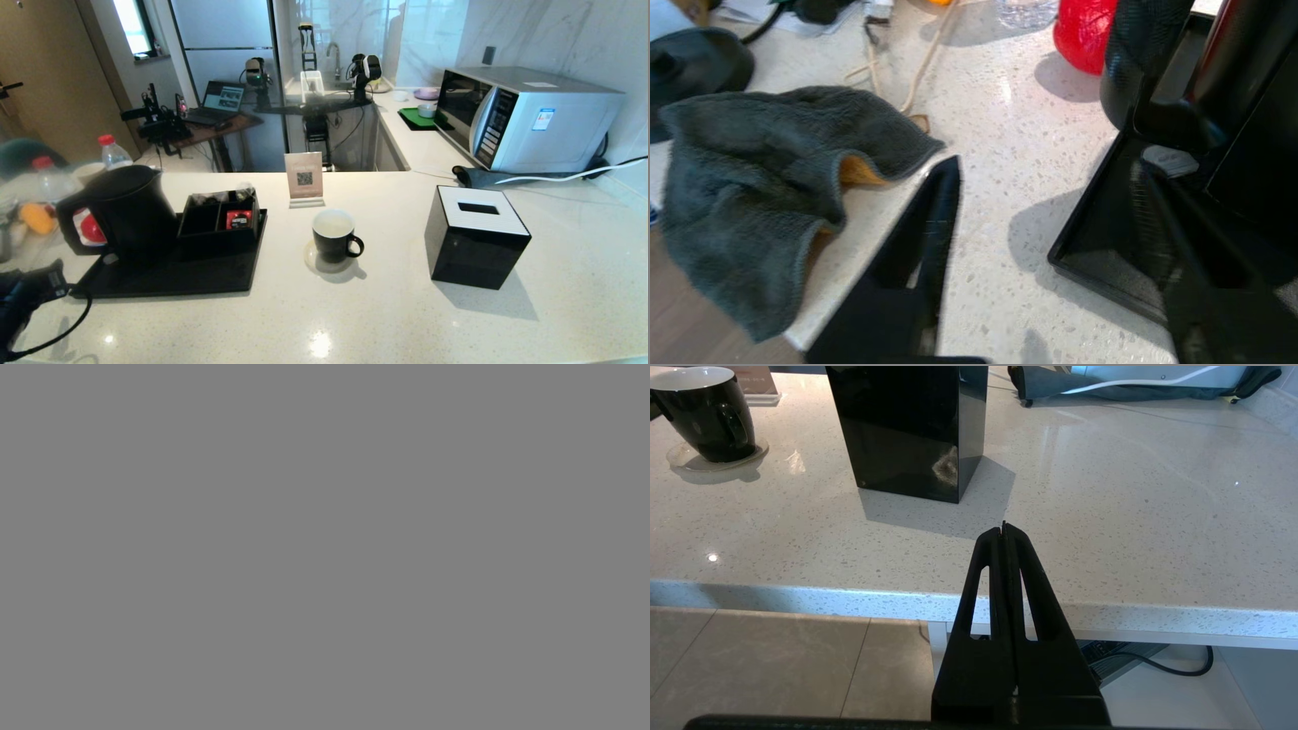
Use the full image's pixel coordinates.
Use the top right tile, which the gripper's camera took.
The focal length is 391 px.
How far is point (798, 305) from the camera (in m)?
0.222
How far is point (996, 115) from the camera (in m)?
0.293
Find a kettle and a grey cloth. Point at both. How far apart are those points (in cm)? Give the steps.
Kettle: at (1291, 101), depth ≈ 16.4 cm
Grey cloth: at (761, 167), depth ≈ 25.3 cm
Offset in the image plane ≈ 28.5 cm
Depth offset = 25.3 - 16.4 = 8.9 cm
Straight-line distance = √(offset in the image plane² + depth offset²) = √(28.5² + 8.9²) = 29.9 cm
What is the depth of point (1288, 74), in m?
0.157
